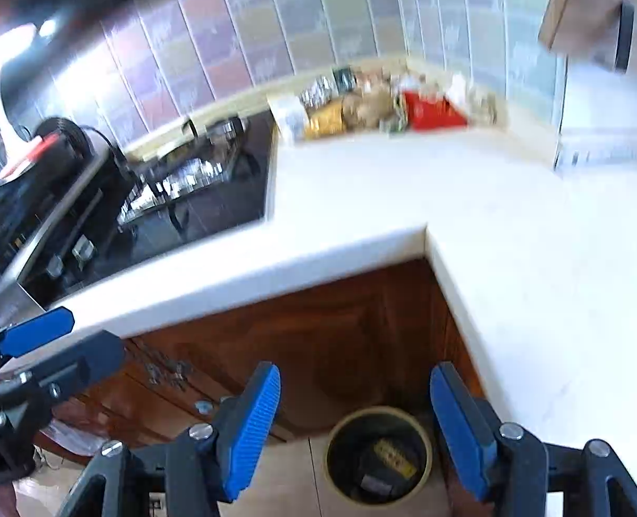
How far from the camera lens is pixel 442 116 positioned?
388 millimetres

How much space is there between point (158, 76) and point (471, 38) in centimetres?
66.7

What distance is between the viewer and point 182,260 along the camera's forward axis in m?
0.342

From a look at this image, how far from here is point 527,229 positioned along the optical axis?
0.789 feet

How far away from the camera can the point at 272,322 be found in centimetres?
39.0

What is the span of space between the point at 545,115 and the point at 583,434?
1.118 ft

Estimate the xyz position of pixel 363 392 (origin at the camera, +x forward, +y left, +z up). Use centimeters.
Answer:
(59.8, -8.6, -26.8)

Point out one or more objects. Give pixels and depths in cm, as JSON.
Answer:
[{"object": "yellow packet", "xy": [325, 121], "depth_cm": 43.9}, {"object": "red wrapper", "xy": [430, 113], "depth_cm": 39.1}]

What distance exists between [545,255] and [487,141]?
0.687 feet

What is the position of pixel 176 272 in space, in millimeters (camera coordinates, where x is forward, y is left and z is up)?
(330, 157, -13)

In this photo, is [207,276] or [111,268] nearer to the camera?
[207,276]

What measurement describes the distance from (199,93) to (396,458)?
3.460 ft

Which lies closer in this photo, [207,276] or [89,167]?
[207,276]

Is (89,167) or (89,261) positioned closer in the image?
(89,261)

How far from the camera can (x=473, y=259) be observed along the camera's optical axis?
0.236 m

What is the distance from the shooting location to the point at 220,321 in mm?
379

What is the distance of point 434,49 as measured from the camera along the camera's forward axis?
0.504 metres

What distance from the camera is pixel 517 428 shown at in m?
0.066
